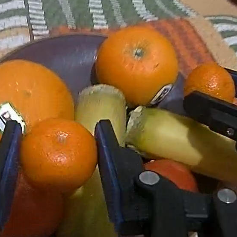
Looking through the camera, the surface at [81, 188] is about 0.147 meters away.
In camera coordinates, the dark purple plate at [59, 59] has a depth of 0.205 meters.
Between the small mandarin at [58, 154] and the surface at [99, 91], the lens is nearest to the small mandarin at [58, 154].
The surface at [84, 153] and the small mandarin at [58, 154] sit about 0.010 meters from each other.
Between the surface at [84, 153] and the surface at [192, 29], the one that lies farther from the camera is the surface at [192, 29].
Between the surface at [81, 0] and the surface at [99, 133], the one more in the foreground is the surface at [99, 133].
